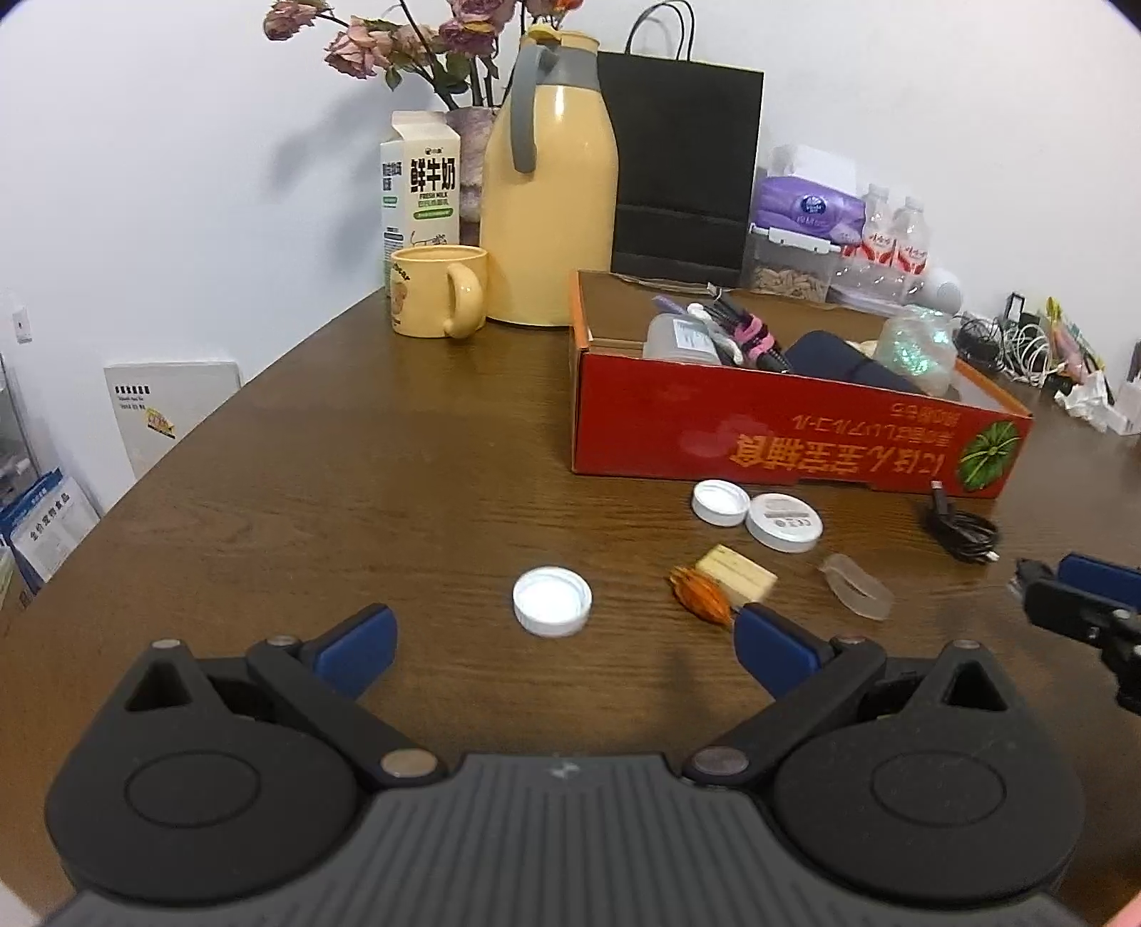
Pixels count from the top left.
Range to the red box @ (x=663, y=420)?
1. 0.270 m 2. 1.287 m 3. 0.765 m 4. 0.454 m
1.
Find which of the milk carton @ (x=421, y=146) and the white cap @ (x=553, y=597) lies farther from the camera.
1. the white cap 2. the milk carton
2.
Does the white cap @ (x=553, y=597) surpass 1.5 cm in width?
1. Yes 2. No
1.
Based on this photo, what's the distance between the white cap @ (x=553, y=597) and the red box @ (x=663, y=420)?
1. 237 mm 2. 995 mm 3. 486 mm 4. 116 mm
4.
